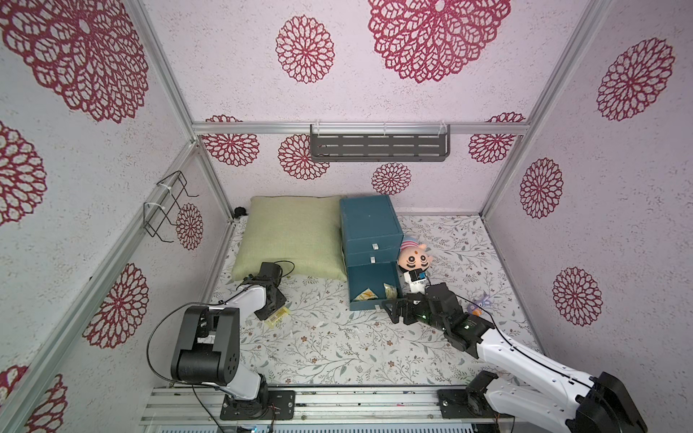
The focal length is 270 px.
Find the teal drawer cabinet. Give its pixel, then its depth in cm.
(371, 228), 89.4 cm
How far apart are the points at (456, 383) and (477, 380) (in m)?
0.130
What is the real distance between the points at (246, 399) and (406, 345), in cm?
49.2
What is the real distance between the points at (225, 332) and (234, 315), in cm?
3.0
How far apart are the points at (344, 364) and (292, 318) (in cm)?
23.4
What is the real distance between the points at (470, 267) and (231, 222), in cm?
105.9
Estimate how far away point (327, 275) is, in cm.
96.0
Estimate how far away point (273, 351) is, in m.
0.853
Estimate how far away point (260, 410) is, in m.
0.686
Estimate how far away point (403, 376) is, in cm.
80.7
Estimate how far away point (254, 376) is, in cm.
64.6
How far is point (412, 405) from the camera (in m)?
0.767
